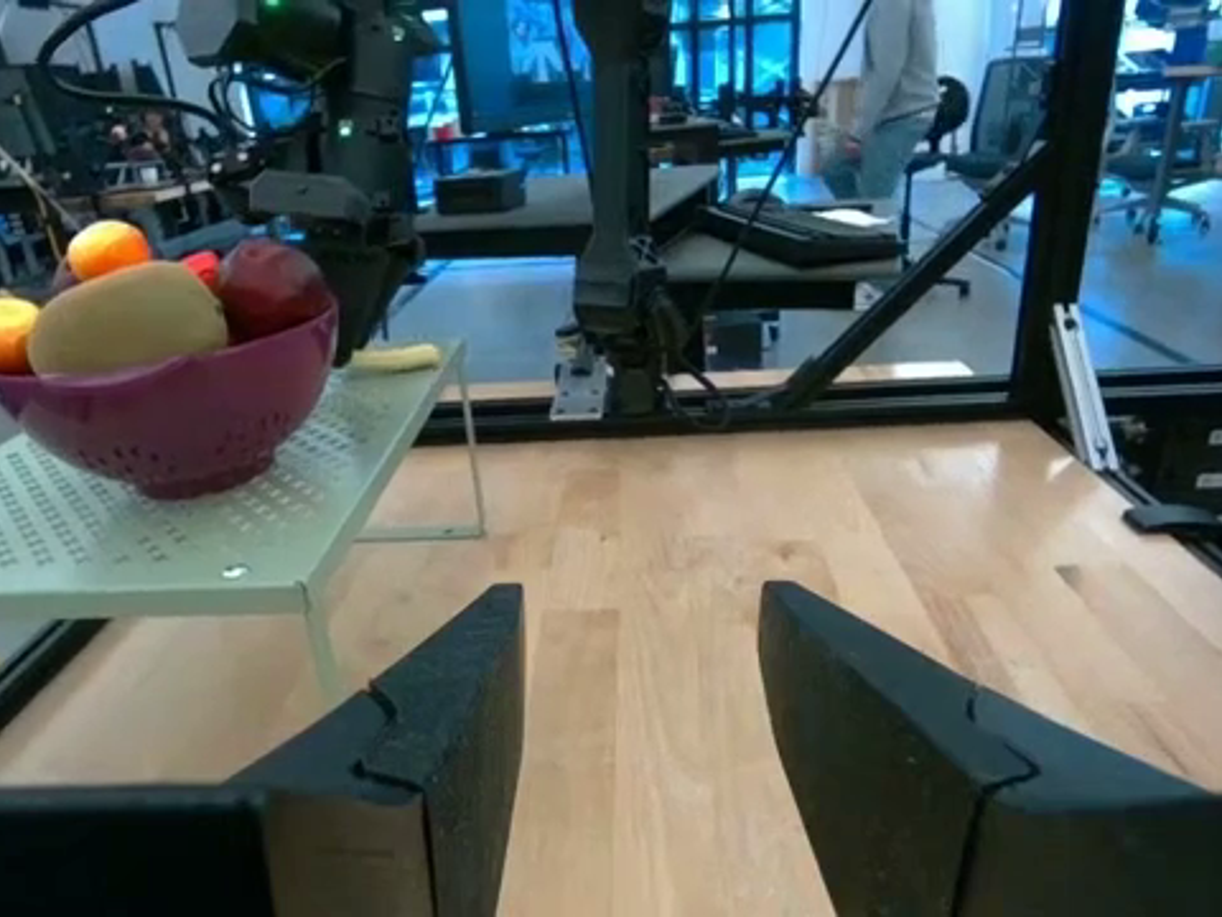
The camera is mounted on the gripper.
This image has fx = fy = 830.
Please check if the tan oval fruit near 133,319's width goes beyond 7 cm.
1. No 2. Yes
1
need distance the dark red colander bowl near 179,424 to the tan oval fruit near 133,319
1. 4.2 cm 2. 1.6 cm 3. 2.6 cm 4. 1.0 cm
1
